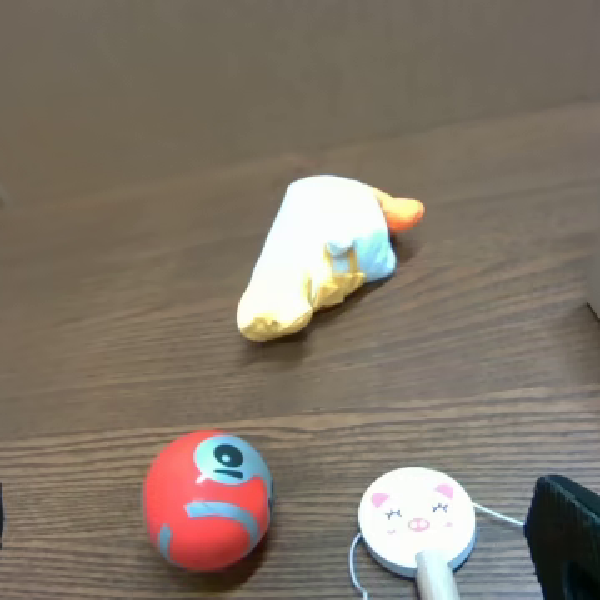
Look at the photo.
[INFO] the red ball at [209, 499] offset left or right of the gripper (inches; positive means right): -1
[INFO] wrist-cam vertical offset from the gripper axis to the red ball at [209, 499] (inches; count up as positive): -4
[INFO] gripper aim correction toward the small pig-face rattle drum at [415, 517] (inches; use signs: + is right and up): +3, -5
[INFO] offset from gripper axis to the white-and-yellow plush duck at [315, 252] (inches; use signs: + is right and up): +1, -2
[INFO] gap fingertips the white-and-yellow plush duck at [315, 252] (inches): 10
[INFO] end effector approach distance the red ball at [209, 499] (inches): 4
